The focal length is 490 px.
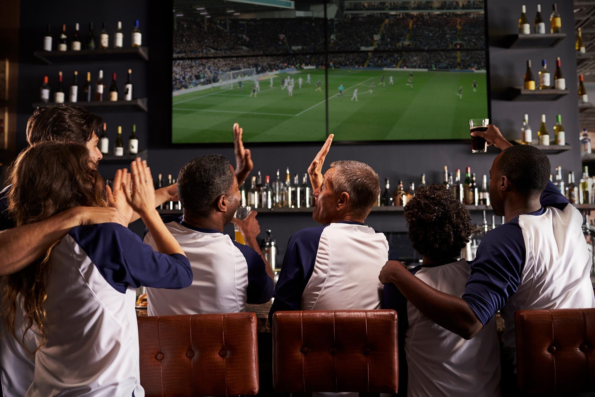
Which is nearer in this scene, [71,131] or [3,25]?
[71,131]

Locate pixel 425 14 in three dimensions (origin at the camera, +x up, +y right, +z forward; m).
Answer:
(1.58, 1.10, 4.18)

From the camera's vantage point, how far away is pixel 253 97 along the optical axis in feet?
14.1

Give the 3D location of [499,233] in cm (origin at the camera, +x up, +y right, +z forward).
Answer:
(-10, 58, 141)

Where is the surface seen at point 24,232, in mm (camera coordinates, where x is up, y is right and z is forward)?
(-72, -590, 1050)

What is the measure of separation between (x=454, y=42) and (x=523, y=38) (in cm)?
53

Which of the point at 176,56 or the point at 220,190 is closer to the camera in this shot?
the point at 220,190

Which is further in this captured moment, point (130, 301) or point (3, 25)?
point (3, 25)

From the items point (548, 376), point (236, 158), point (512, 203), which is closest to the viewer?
point (548, 376)

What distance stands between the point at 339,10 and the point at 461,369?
3570mm

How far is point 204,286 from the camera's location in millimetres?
1515

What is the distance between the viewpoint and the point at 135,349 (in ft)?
3.77

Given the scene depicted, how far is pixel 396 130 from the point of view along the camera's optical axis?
4.18 m

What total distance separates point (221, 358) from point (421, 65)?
352 centimetres

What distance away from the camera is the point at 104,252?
3.48ft

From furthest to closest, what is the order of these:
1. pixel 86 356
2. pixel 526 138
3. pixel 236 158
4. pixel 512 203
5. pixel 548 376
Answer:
pixel 526 138
pixel 236 158
pixel 512 203
pixel 548 376
pixel 86 356

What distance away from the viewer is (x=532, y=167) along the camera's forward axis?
154cm

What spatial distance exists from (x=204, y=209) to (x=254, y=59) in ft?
9.81

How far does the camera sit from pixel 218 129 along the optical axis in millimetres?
4301

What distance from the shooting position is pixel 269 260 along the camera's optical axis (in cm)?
401

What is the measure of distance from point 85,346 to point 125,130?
3634 mm

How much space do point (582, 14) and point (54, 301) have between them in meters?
5.97

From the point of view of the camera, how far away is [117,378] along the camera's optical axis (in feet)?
3.54
